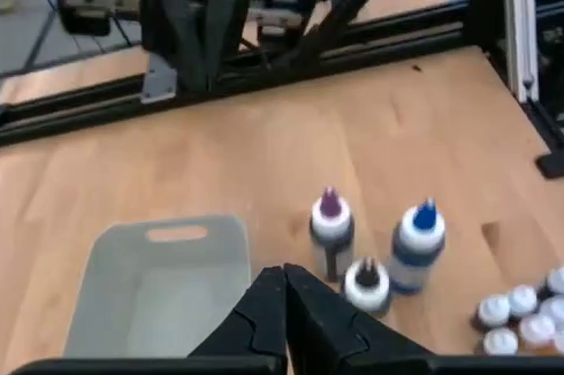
**Question:** Compared with the right side of the image, does the left side show more or less of the round white cap located at (x=501, y=338)?
**Answer:** less

**Question:** If someone viewed this photo upside down, would the round white cap located at (x=501, y=338) look lower than the bottle located at (x=419, y=235) to them?
**Answer:** no

**Question:** What sign is the bottle located at (x=419, y=235)'s horizontal offset from centre if rightward counts as positive, negative or positive?
**Answer:** positive

**Question:** As a diptych made by cutting this image in two, which panel shows the round white cap located at (x=501, y=338), left or right?
**Answer:** right

